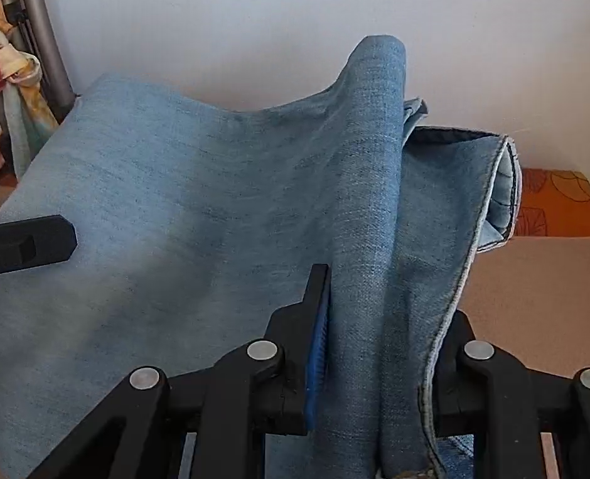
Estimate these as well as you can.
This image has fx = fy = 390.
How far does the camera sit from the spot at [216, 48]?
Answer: 26.5 cm
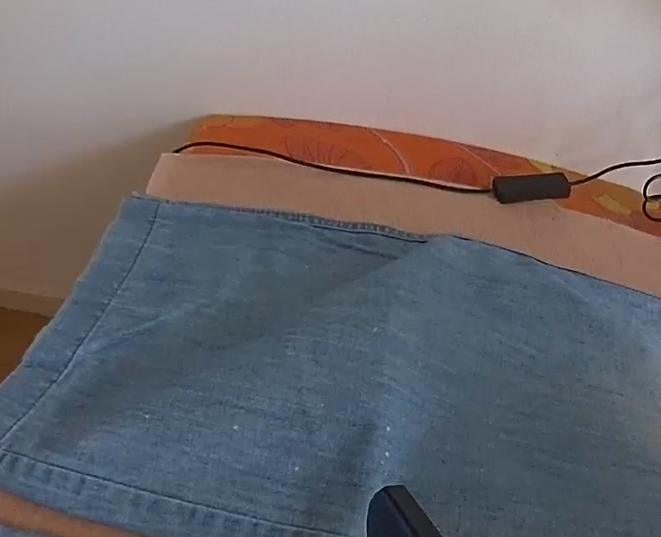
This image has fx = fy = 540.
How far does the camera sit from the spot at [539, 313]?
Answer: 31.9 cm
